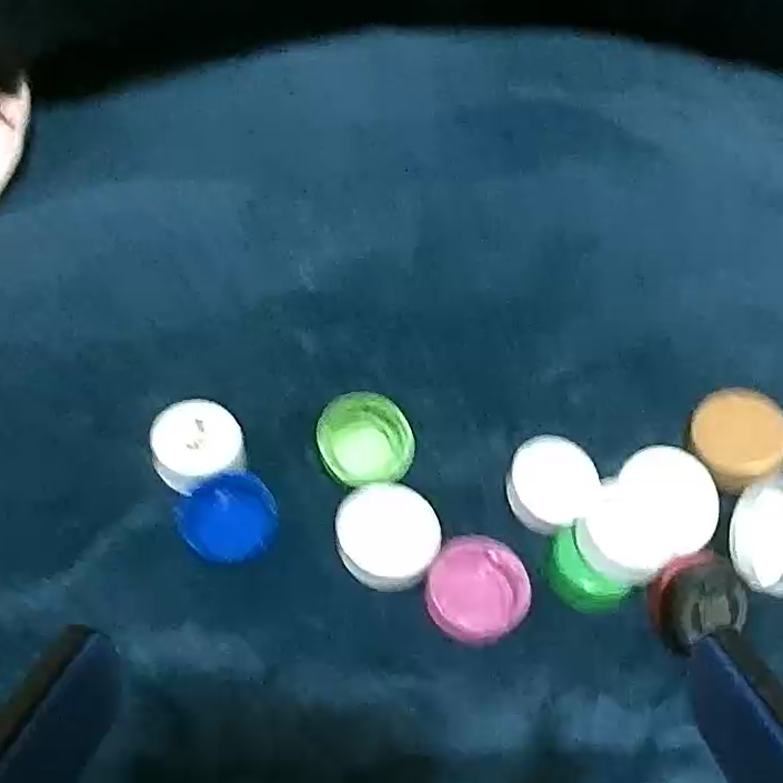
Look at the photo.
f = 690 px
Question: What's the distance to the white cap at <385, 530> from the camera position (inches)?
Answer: Depth: 7.9 in.

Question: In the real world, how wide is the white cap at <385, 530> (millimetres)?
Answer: I'd say 31 mm.

